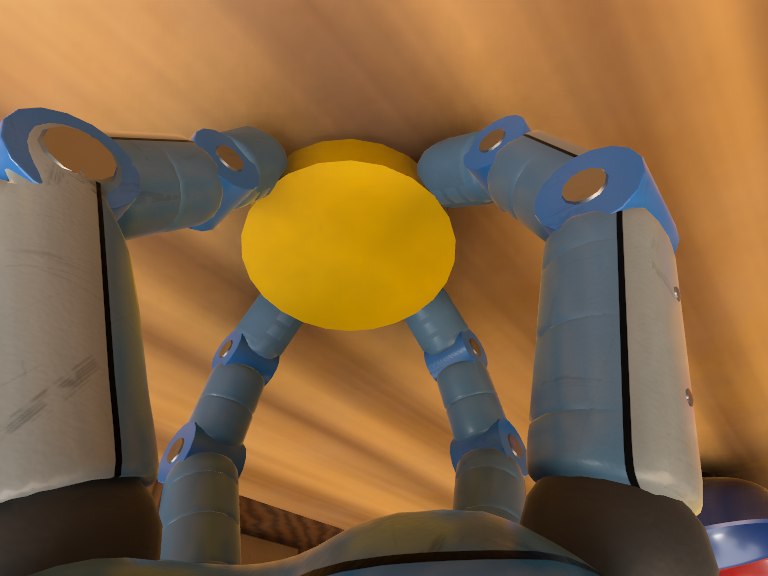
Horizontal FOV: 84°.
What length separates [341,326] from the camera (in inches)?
5.86

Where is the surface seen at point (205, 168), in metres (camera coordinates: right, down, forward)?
(-0.035, -0.023, 0.083)

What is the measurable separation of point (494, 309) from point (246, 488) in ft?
0.688

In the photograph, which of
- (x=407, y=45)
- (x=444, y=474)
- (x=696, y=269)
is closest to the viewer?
(x=407, y=45)

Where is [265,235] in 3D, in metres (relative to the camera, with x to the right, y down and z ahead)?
(-0.034, -0.015, 0.122)

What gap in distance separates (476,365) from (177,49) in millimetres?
122

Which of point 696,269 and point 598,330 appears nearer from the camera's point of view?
point 598,330

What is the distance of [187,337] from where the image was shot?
0.580 feet

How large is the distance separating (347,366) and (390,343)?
25 millimetres

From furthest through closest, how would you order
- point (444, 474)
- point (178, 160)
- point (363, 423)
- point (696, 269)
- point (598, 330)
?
point (444, 474) → point (363, 423) → point (696, 269) → point (178, 160) → point (598, 330)

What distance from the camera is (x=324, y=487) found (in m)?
0.282

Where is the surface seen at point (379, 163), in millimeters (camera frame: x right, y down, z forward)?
(-1, -32, 109)

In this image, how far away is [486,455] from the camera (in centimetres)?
12.0

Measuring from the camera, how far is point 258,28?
10.3 cm

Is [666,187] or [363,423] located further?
[363,423]

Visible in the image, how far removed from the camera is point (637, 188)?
62 mm

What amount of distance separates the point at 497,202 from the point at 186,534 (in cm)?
10.2

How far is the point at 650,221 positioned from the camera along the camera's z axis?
6.0 centimetres

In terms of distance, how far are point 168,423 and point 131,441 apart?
0.201 m

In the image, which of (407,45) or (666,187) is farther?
(666,187)

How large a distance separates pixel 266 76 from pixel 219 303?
0.088 meters

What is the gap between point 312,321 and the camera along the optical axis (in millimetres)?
147

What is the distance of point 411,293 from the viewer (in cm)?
14.0
